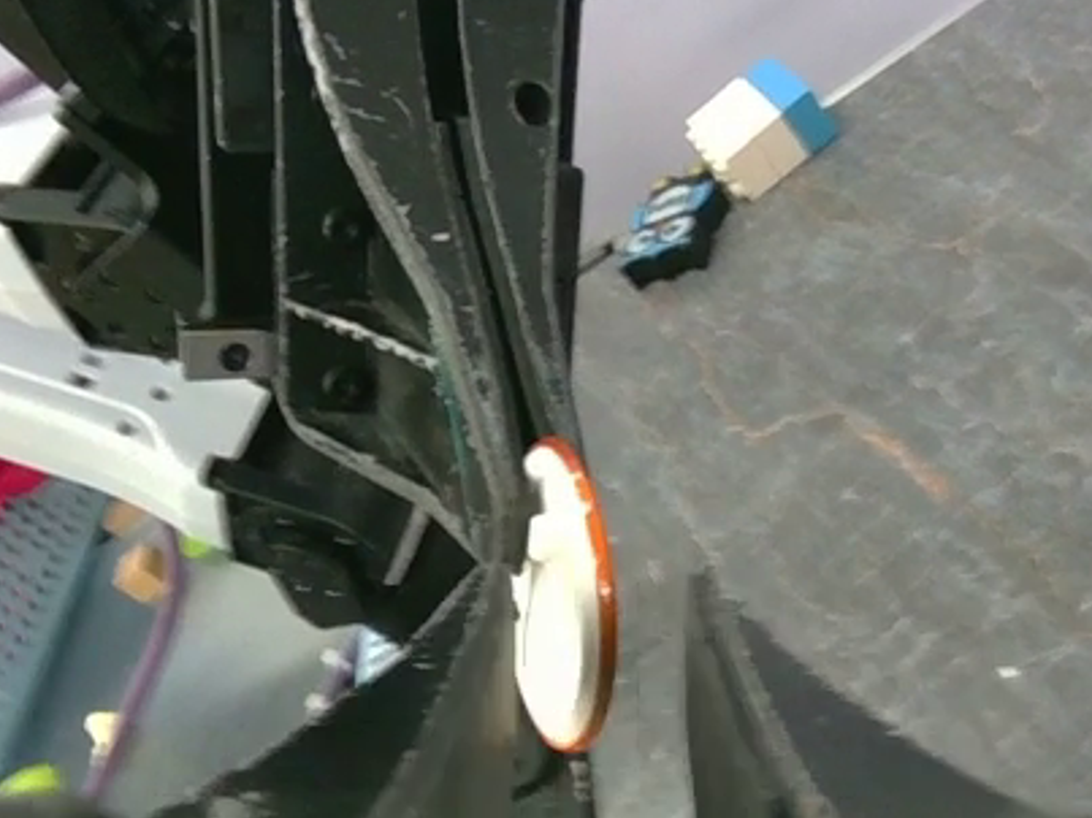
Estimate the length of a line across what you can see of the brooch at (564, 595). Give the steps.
True span ≈ 4.4 cm
Edge pixels: (559, 436), (570, 753)
Apparent span = √((570 - 559)² + (753 - 436)²) = 317 px
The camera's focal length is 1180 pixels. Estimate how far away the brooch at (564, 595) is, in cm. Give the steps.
Depth = focal length × true span / apparent span = 1180 × 4.4 / 317 = 16.4 cm
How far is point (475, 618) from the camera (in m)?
0.121
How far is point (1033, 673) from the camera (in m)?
0.369
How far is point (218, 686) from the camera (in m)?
0.657
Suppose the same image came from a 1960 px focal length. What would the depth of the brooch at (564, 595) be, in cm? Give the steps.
Depth = focal length × true span / apparent span = 1960 × 4.4 / 317 = 27.2 cm
